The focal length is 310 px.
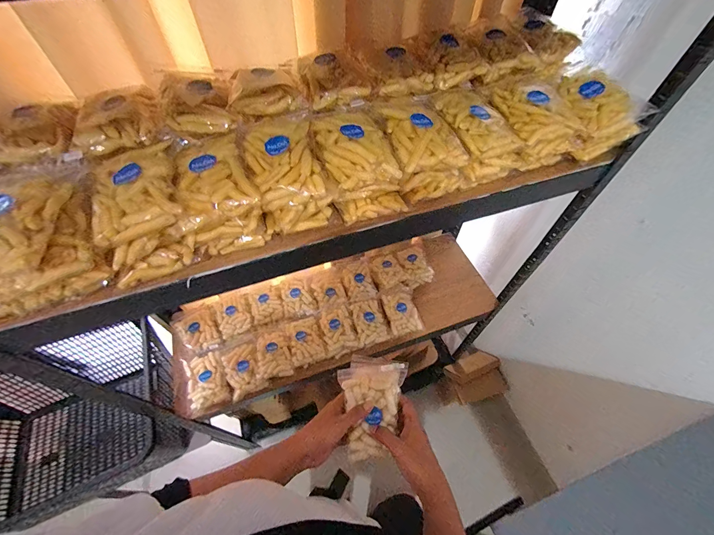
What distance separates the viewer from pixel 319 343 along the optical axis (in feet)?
2.611

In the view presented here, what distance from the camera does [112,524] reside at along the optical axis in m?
0.238

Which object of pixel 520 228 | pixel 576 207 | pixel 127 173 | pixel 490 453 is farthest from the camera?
pixel 490 453

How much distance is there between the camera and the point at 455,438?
4.197ft

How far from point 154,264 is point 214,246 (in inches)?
2.48

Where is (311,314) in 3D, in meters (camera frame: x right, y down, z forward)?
(-0.124, 0.126, 0.845)

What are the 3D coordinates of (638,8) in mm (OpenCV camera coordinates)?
(473, -435, 529)

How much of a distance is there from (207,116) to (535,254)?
68.8cm

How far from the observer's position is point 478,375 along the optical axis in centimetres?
128.7

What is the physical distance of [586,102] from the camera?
42.7 centimetres

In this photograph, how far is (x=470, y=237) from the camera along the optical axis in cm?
105.4

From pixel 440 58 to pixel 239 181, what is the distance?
1.085 feet

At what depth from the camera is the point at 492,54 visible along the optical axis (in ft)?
1.462

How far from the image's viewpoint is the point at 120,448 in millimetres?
906

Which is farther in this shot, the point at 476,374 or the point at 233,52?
the point at 476,374

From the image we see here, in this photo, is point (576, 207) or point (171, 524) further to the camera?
point (576, 207)

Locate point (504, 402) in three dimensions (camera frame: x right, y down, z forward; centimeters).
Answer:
(57.3, 52.8, 122.6)

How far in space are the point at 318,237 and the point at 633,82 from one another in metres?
0.643

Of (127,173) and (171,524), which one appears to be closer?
(171,524)

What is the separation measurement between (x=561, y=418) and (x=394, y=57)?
1221 millimetres

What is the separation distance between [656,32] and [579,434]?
1084mm

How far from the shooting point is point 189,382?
2.384 ft

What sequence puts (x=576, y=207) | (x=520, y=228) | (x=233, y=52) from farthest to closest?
1. (x=520, y=228)
2. (x=576, y=207)
3. (x=233, y=52)
